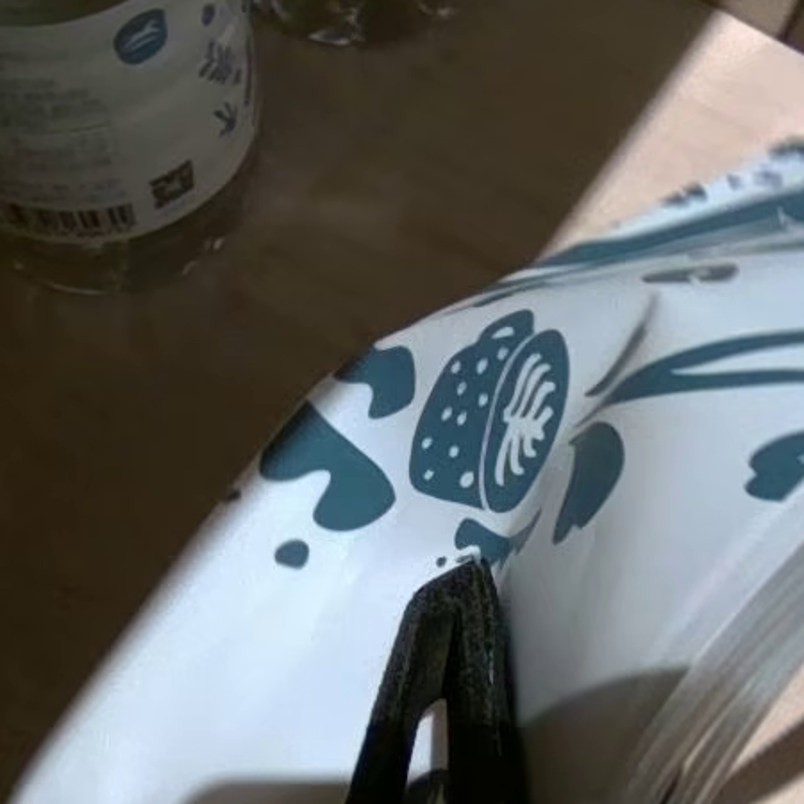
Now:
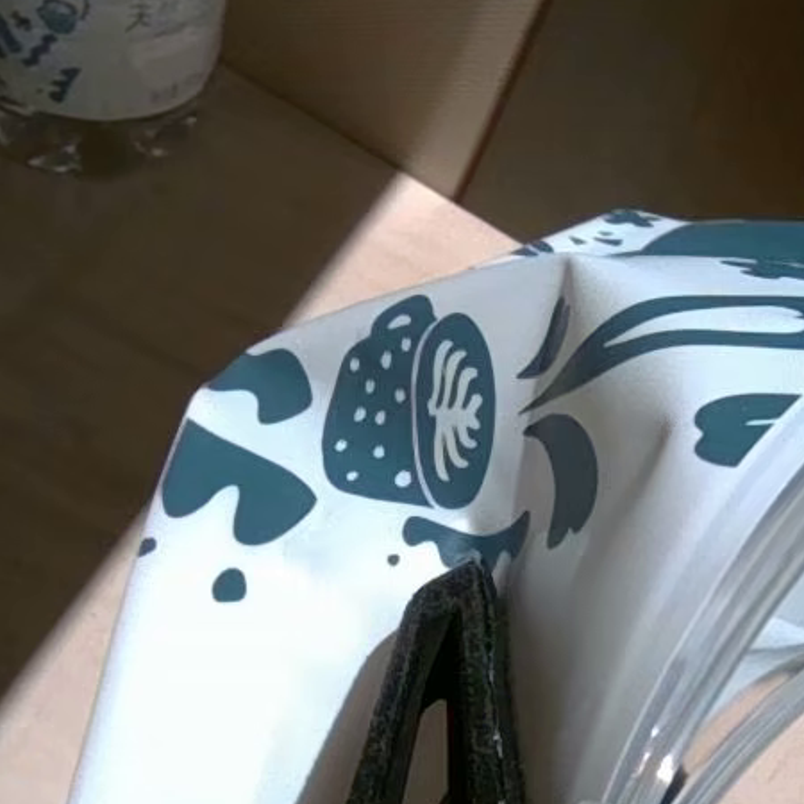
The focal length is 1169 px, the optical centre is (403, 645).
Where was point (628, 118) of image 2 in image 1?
out of view
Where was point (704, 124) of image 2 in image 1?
out of view
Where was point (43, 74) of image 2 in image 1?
out of view
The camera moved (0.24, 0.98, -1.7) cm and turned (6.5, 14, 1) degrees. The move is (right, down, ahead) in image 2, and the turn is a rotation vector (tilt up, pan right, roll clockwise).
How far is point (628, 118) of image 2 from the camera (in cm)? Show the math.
Same point in image 1: out of view, so can't triangulate
Depth by eye ≈ 156.4 cm
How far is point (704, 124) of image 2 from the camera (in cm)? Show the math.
Same point in image 1: out of view, so can't triangulate
Depth by eye ≈ 160.1 cm
